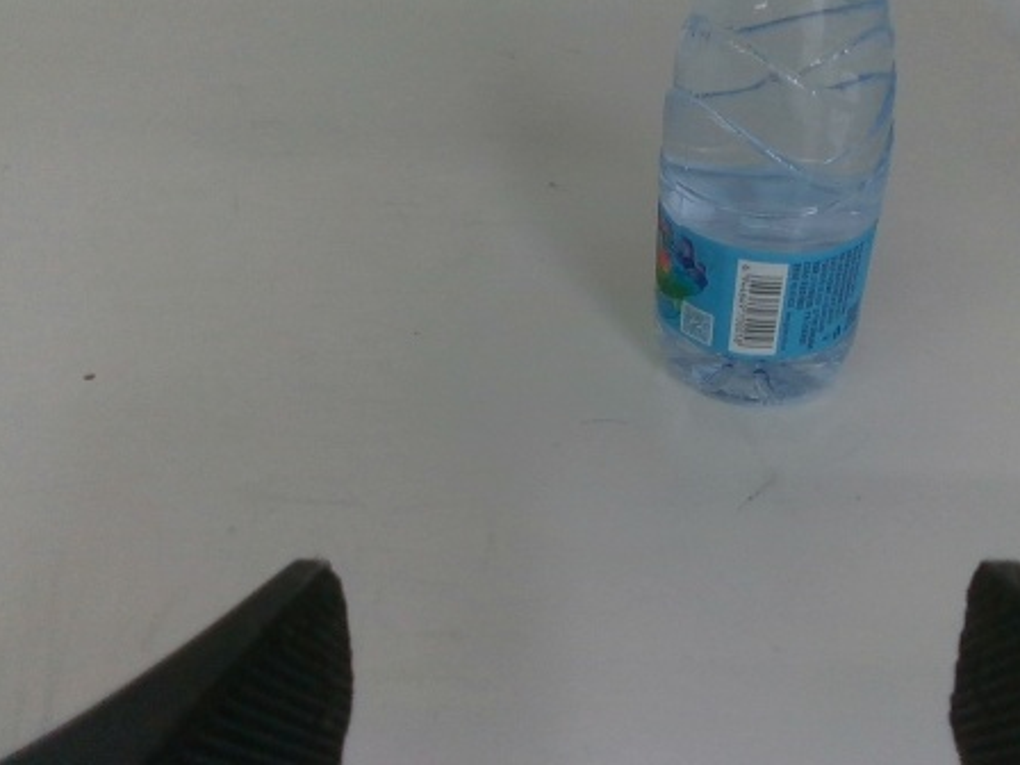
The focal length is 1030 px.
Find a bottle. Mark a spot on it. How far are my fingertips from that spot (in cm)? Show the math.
Where the fingertips would meet: pixel (662, 627), depth ≈ 11.9 cm
Bottle: pixel (779, 96), depth ≈ 25.2 cm
Ahead = object depth - fingertip depth = 25.2 - 11.9 = 13.3 cm
Right of the fingertips ≈ 3.6 cm
Down from the fingertips ≈ -9.4 cm
Total distance = √(ahead² + right² + down²) = √(13.3² + 3.6² + (-9.4)²) = 16.7 cm
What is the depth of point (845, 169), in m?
0.264
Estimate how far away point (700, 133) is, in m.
0.268
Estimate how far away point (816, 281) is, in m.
0.283
